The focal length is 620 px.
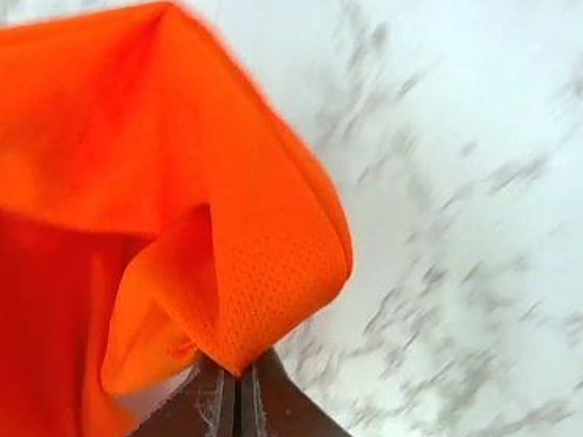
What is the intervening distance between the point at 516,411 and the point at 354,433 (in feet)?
0.29

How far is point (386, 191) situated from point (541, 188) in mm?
91

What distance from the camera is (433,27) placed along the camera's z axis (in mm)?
414

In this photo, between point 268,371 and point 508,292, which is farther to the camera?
point 508,292

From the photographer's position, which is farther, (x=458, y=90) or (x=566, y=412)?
(x=458, y=90)

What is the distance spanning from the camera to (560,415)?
1.112 feet

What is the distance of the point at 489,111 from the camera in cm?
39.3

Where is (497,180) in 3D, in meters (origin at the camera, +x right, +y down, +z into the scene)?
(0.123, -0.022, 0.380)

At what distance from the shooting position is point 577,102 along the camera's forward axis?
0.39 meters

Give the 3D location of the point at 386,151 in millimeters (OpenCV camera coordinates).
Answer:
(59, -42, 392)

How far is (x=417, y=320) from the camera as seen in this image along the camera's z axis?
0.36 meters

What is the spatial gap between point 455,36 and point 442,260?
0.15 meters

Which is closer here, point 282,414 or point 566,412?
point 282,414

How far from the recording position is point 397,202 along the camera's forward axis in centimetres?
38.2

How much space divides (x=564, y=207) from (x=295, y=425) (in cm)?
32.9

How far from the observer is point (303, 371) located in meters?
0.36

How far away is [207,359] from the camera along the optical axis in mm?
119
